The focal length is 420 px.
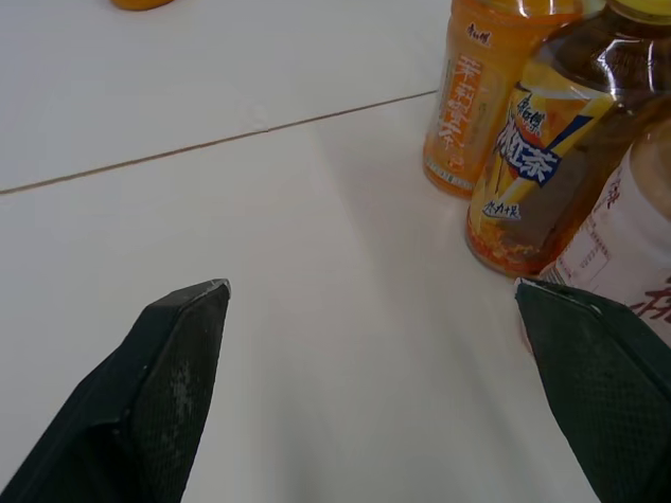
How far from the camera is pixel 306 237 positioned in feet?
0.86

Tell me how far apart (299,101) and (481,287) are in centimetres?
20.7

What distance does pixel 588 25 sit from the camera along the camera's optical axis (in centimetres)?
15.3

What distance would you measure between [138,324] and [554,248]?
0.20m

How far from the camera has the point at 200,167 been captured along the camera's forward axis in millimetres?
294

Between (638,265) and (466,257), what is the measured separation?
114 mm

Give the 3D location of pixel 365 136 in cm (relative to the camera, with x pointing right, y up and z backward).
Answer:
(2.2, 8.7, -31.3)

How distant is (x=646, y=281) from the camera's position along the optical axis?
13.8 cm

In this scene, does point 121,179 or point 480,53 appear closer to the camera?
point 480,53

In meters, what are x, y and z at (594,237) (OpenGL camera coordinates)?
(0.097, 0.005, -0.154)

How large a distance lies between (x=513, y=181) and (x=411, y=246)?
0.08m

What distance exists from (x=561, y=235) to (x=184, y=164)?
9.59 inches

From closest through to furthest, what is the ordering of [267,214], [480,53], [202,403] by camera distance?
[202,403]
[480,53]
[267,214]

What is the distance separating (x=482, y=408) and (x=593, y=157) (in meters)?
0.12

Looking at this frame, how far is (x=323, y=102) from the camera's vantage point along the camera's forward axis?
0.34 meters

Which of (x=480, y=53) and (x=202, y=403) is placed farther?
(x=480, y=53)

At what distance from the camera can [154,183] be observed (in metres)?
0.29

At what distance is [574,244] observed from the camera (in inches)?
6.66

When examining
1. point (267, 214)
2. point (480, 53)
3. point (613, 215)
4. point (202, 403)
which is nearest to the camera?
point (202, 403)

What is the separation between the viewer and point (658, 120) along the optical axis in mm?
143

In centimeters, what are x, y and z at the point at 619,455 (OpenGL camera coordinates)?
(4.6, -3.3, -6.6)

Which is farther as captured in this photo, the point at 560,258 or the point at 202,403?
the point at 560,258

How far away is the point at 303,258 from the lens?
251 mm
